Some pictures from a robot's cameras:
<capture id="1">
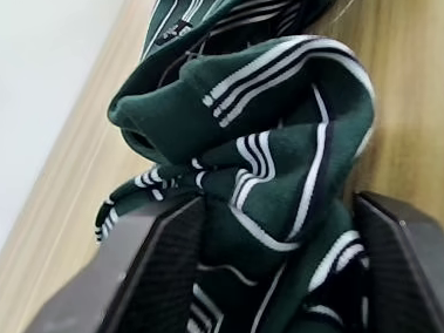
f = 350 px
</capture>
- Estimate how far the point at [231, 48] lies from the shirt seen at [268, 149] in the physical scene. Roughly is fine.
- 7 cm
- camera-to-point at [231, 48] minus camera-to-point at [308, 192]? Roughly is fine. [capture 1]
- 6 cm
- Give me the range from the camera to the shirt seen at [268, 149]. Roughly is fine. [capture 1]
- 10 cm
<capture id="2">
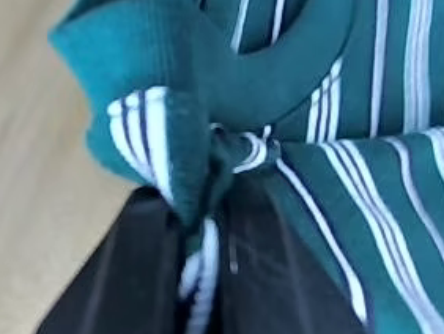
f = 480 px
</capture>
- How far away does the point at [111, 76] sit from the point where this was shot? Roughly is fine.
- 9 cm
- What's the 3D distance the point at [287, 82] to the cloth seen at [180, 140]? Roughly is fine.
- 8 cm
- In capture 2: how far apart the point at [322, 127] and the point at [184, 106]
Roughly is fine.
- 8 cm
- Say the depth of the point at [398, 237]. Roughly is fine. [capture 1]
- 7 cm
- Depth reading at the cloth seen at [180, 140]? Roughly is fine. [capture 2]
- 8 cm
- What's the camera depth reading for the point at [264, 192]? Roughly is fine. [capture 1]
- 9 cm
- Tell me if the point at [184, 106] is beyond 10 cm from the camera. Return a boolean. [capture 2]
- false
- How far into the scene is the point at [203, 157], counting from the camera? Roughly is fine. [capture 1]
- 12 cm
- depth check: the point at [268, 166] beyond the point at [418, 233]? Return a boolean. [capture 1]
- true
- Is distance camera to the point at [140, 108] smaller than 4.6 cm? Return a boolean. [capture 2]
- false
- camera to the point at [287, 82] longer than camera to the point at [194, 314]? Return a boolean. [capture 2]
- true
